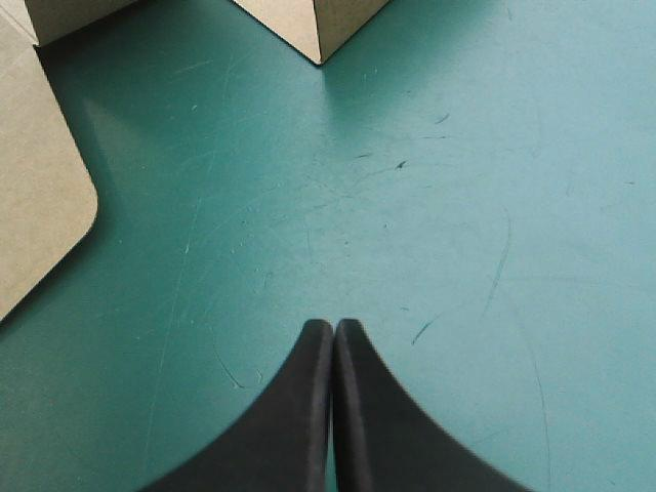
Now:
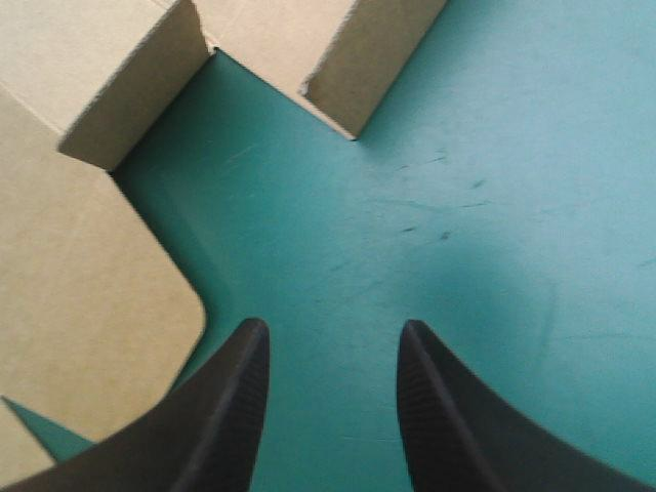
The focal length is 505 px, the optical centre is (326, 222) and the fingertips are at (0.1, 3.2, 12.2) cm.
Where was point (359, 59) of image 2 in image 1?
out of view
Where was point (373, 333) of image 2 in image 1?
[300, 261]
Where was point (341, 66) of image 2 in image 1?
out of view
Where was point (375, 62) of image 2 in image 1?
out of view
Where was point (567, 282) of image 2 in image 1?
[525, 220]
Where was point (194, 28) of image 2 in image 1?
out of view
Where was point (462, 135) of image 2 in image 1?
[432, 74]
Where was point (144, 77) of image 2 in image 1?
out of view
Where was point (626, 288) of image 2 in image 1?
[587, 230]
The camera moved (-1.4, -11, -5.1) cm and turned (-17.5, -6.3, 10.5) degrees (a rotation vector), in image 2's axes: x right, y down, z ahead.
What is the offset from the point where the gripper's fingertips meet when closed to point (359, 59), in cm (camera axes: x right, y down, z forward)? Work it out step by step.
In image 1: out of view, so can't triangulate
Depth ≈ 22.8 cm
Right of the camera = (x - centre x) × depth / focal length = (359 - 326) × 22.8 / 505 = 1.5 cm
Down from the camera = (y - centre y) × depth / focal length = (59 - 222) × 22.8 / 505 = -7.4 cm
From the fingertips = (right, down, depth) - fingertips = (1.5, -7.4, 22.8) - (0.1, 3.2, 12.2) = (1.4, -10.6, 10.6) cm
Would closing now pinch that exact spot? no
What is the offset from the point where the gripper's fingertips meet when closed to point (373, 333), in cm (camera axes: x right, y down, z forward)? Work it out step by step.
In image 1: (300, 261)
Lens distortion: small
Corrected for the turn = (300, 261) rotated by (17.5, 6.3, -10.5) degrees = (349, 104)
Shift in y = 104 - 333 = -229 px
Pixels from centre = 104 - 222 = -118 px
Depth = (focal length × move down - pixels from centre × move ahead) / shift = (505 × (-11) - (-118) × (-5.1)) / (-229) = (-5555 - 601.8) / (-229) = -6156.8 / (-229) = 26.9 cm
Right of the camera = (x - centre x) × depth / focal length = (373 - 326) × 26.9 / 505 = 2.5 cm
Down from the camera = (y - centre y) × depth / focal length = (333 - 222) × 26.9 / 505 = 5.9 cm
From the fingertips = (right, down, depth) - fingertips = (2.5, 5.9, 26.9) - (0.1, 3.2, 12.2) = (2.4, 2.7, 14.7) cm
Would closing now pinch that exact spot? no
